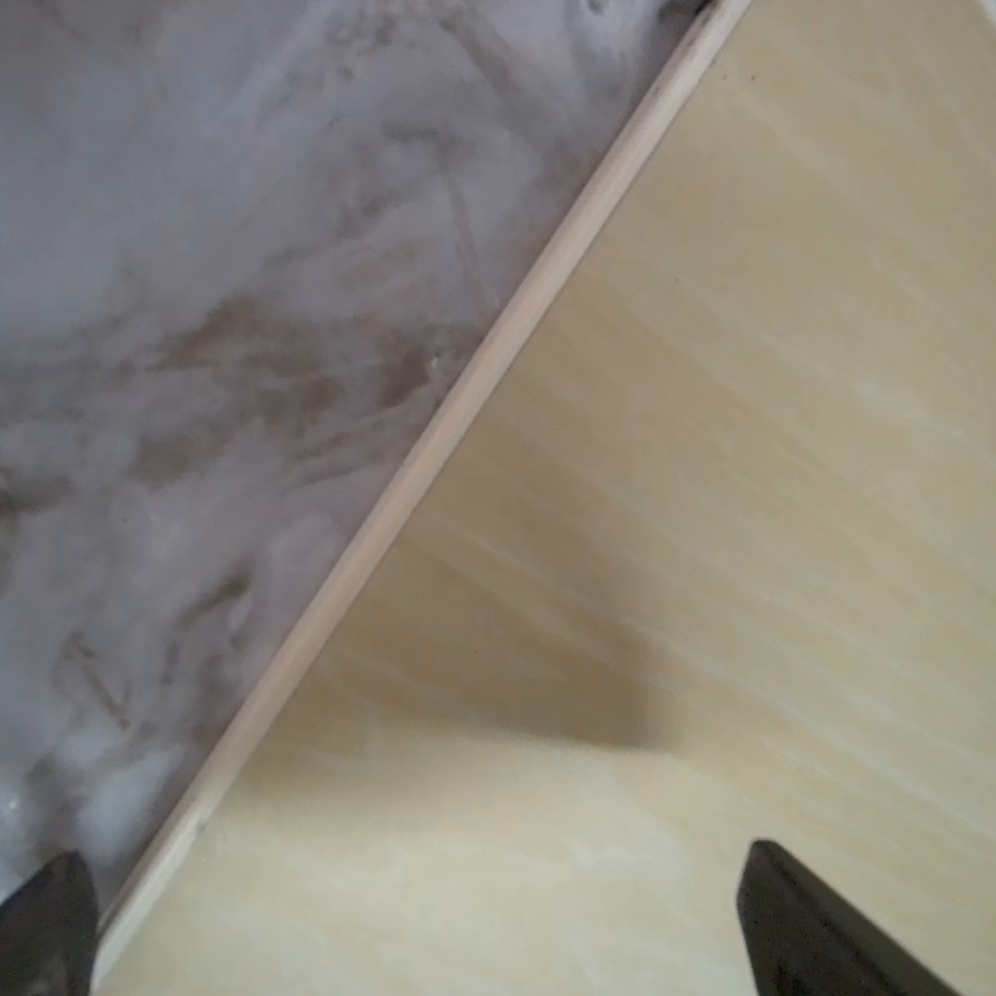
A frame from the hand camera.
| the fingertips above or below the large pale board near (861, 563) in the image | Below |
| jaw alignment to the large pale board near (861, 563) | Right: 8.2cm, then up: 2.7cm |
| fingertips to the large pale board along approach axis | 4.0cm |
